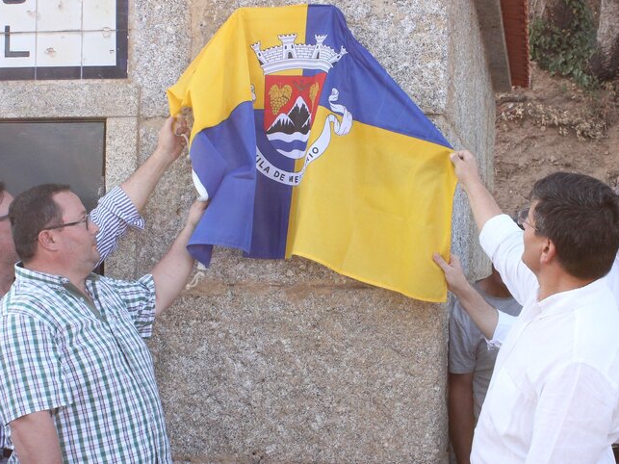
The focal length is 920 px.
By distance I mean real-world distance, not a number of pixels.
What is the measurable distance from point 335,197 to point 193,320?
78 cm

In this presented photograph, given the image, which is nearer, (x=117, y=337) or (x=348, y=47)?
(x=117, y=337)

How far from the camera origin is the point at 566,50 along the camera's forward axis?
14.9 metres

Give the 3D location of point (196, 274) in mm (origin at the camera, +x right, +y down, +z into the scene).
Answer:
(-454, 173, 3692)

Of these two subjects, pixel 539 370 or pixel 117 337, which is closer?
pixel 539 370

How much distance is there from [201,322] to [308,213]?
2.17ft

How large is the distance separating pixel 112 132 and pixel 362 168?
3.52 feet

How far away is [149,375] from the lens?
289cm

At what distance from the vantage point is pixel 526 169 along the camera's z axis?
13.9m

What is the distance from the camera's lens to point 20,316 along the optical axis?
2607 millimetres

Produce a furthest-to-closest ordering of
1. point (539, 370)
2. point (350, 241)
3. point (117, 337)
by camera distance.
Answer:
point (350, 241)
point (117, 337)
point (539, 370)

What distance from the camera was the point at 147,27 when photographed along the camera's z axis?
3815mm

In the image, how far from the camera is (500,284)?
3.94 metres

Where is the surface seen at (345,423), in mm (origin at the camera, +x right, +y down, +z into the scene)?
(139, 748, 3581)

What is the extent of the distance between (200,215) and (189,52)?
29.2 inches

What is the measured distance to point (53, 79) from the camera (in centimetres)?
390

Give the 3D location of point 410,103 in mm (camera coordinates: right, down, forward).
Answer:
(382, -486, 3489)

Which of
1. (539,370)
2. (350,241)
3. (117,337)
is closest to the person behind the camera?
(539,370)

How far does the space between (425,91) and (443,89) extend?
0.24 ft

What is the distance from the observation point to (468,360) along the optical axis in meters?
3.73

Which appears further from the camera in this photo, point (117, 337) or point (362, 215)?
point (362, 215)

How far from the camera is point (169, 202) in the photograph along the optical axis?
12.3 ft

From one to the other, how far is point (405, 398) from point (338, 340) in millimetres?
343
